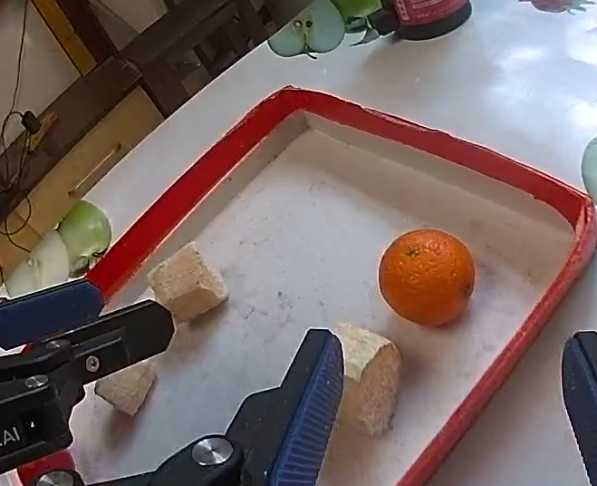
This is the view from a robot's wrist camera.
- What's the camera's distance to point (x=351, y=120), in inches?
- 11.3 inches.
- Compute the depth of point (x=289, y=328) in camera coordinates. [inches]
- 9.7 inches.
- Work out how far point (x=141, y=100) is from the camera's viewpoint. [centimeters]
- 176.7 centimeters.
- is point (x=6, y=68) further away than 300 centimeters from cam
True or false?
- False.
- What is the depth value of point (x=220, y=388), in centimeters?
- 24.6 centimeters.
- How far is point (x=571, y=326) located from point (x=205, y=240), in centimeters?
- 20.1 centimeters.
